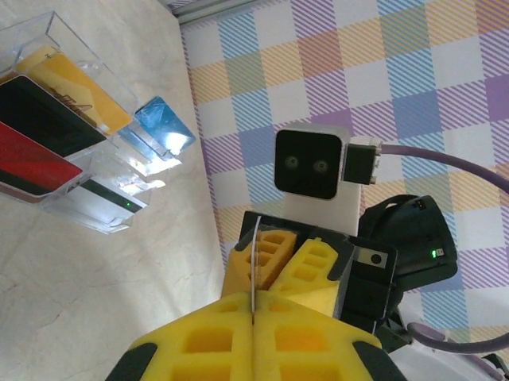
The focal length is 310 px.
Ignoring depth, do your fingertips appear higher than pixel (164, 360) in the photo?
Yes.
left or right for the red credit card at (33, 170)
left
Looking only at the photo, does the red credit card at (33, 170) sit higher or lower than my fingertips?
The red credit card at (33, 170) is higher in the photo.
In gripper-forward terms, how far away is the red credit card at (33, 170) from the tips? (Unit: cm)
Still 17.2 cm.
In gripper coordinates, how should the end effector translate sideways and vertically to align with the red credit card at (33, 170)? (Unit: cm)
Shift 18.2 cm to the left and 2.5 cm down.
